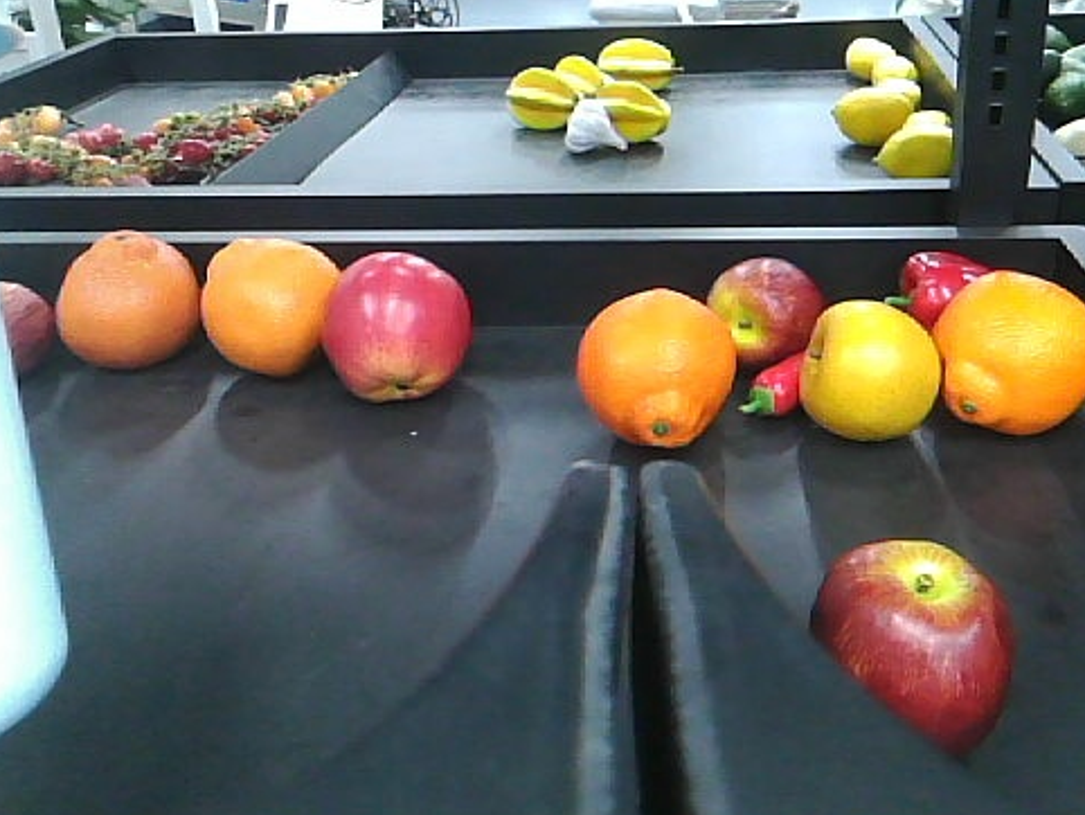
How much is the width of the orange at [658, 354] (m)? 0.092
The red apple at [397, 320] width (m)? 0.093
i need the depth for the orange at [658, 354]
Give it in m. 0.640
